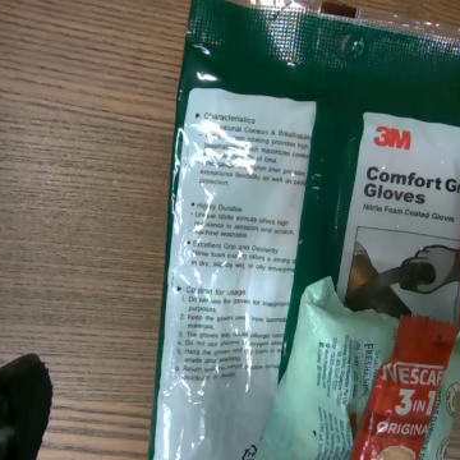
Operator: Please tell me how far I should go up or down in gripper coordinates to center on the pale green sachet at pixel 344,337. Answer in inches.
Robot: 0.9 in down
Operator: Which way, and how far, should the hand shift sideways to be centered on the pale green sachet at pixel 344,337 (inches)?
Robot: 1.1 in to the right
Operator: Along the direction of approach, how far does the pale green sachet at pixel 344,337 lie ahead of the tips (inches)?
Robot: Approximately 1.6 in
